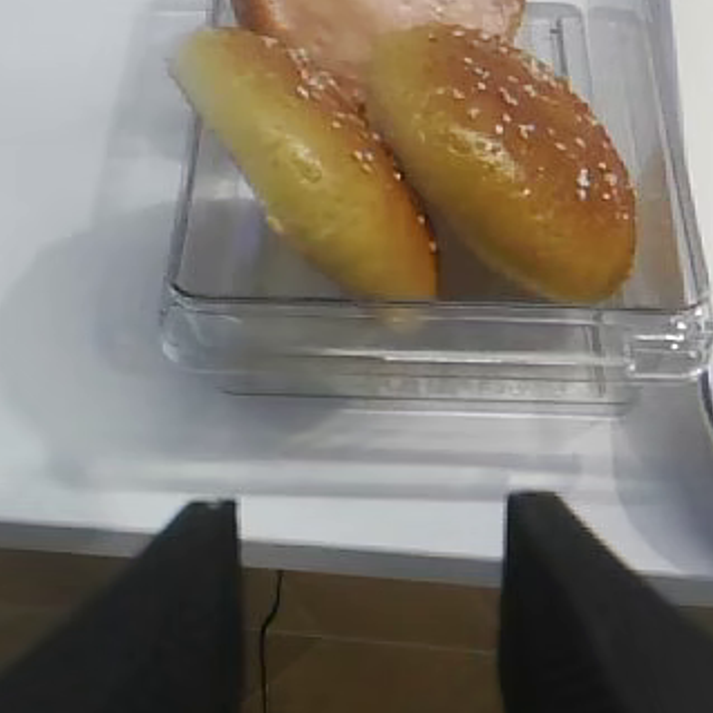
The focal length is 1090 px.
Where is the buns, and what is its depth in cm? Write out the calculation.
Location: (504, 157)
Opposite edges: (390, 31), (625, 279)
Apparent size = √((625 - 390)² + (279 - 31)²) = 342 px
Real size ≈ 9.4 cm
Distance = focal length · real size / apparent size = 1090 · 9.4 / 342 = 30.0 cm
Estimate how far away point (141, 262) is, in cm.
37.0
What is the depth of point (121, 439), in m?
0.33
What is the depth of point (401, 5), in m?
0.37
